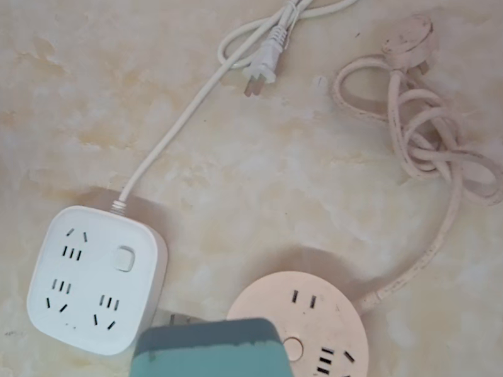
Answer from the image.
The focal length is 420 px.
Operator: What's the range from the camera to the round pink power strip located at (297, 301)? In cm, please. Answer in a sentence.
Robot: From the viewpoint of this photo, the round pink power strip located at (297, 301) is 29.4 cm away.
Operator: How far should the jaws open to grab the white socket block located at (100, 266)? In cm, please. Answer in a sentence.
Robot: To fit around the white socket block located at (100, 266), the fingers should spread 10.3 cm.
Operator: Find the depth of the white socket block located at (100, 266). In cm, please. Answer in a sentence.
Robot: The white socket block located at (100, 266) sits 32.6 cm from the camera.
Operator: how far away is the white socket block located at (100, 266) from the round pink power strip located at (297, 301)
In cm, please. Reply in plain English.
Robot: Straight-line distance, the round pink power strip located at (297, 301) to the white socket block located at (100, 266): 15.0 cm.
